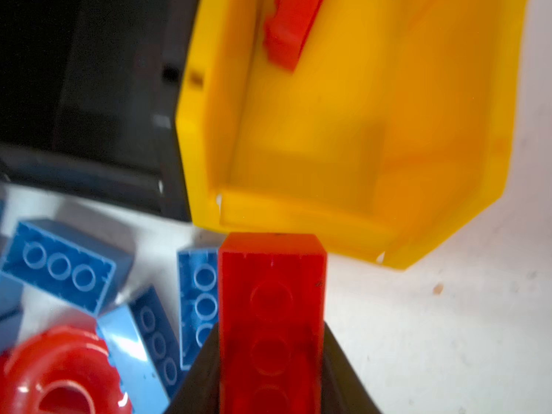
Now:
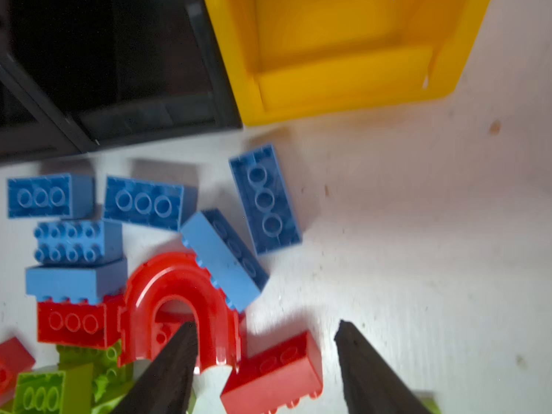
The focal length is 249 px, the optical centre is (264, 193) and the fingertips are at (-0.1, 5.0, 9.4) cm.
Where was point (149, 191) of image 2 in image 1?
[70, 254]
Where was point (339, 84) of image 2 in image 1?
[304, 227]
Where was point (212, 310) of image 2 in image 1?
[114, 413]
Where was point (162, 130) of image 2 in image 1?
[96, 196]
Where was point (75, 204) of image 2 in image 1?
out of view
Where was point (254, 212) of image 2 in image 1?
[191, 315]
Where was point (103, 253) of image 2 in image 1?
out of view
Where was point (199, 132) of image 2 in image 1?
[141, 210]
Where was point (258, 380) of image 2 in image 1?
out of view
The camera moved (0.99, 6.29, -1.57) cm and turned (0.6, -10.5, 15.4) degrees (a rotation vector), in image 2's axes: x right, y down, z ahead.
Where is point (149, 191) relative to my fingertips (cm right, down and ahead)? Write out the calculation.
Same point in image 1: (70, 254)
Lens distortion: small
Without the rotation = (70, 254) rotated by (-0.6, 10.5, -15.4) degrees = (154, 289)
Disparity in y = 289 - 191 = 98 px
Pixels from centre = 289 - 193 = 96 px
Depth = (focal length * move down - pixels from centre * move ahead) / disparity = (249 * 6.29 - 96 * (-1.57)) / 98 = (1566.21 - (-150.72)) / 98 = 1716.93 / 98 = 17.5 cm
Right of the camera = (x - centre x) * depth / focal length = (149 - 264) * 17.5 / 249 = -8.1 cm
Down from the camera = (y - centre y) * depth / focal length = (191 - 193) * 17.5 / 249 = -0.1 cm
Offset = (right, down, depth) - fingertips = (-8.1, -0.1, 17.5) - (-0.1, 5.0, 9.4) = (-8.0, -5.1, 8.1) cm
Between the fingers? no
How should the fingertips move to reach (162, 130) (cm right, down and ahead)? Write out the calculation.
Same point in image 1: (96, 196)
Lens distortion: small
Without the rotation = (96, 196) rotated by (-0.6, 10.5, -15.4) degrees = (161, 233)
Disparity in y = 233 - 130 = 103 px
Pixels from centre = 233 - 193 = 40 px
Depth = (focal length * move down - pixels from centre * move ahead) / disparity = (249 * 6.29 - 40 * (-1.57)) / 103 = (1566.21 - (-62.8)) / 103 = 1629.01 / 103 = 15.8 cm
Right of the camera: about -6.4 cm
Down from the camera: about -3.8 cm
Offset = (right, down, depth) - fingertips = (-6.4, -3.8, 15.8) - (-0.1, 5.0, 9.4) = (-6.3, -8.8, 6.4) cm
Between the fingers? no
